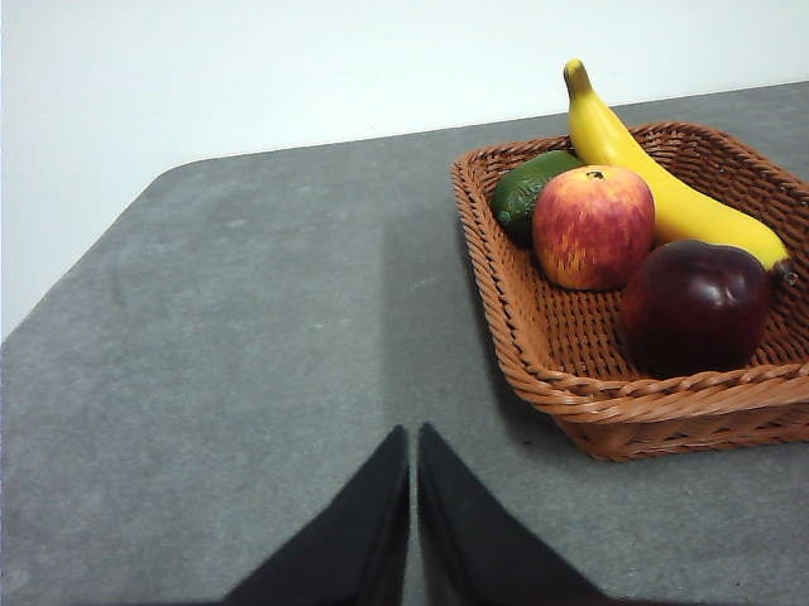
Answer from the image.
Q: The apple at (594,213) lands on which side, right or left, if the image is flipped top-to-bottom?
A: Right.
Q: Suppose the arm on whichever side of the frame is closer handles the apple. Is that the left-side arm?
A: No.
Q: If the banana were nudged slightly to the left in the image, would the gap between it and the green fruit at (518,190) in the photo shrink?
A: Yes.
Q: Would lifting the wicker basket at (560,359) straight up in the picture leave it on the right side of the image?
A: Yes.
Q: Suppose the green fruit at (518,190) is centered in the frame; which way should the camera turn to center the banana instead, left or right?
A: Right.
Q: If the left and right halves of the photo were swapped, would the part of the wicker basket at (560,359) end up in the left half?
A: Yes.
